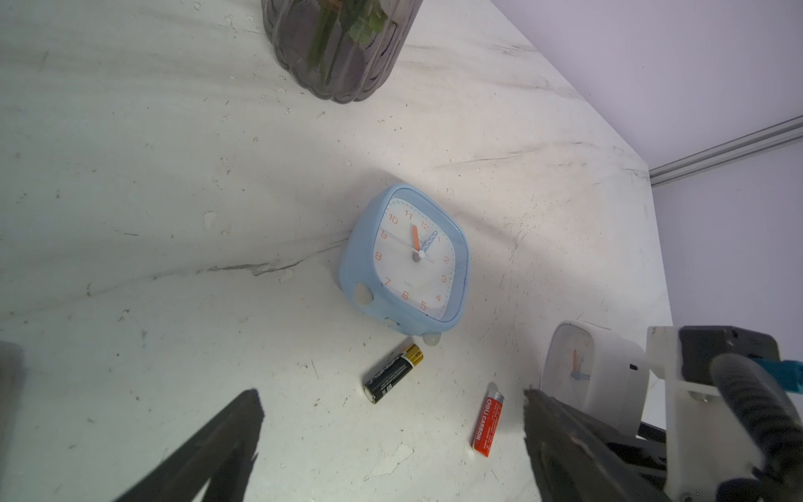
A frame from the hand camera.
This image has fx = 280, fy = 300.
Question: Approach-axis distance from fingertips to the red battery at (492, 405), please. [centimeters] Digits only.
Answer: 10.0

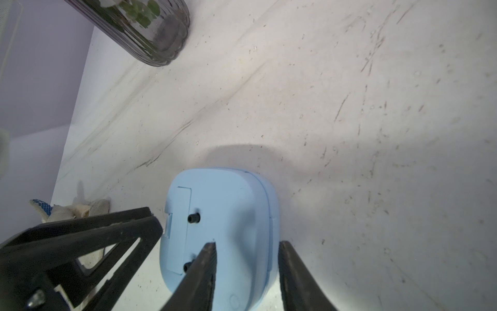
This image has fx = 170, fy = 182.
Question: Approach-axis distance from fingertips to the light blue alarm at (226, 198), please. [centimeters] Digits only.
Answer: 2.9

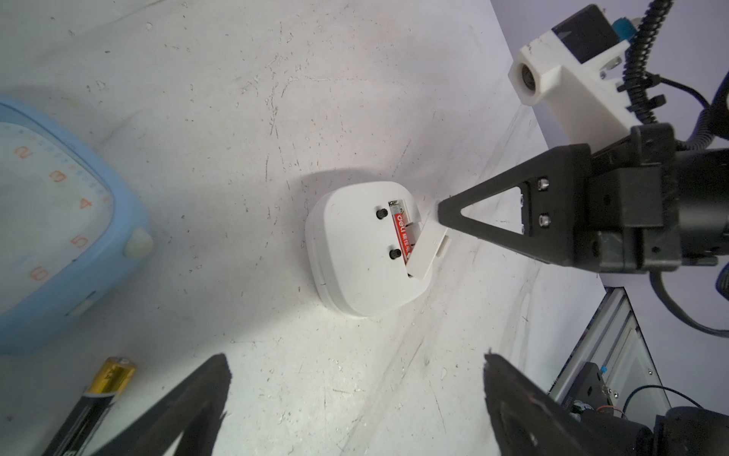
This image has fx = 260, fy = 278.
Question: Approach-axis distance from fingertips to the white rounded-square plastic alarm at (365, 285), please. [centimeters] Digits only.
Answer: 7.5

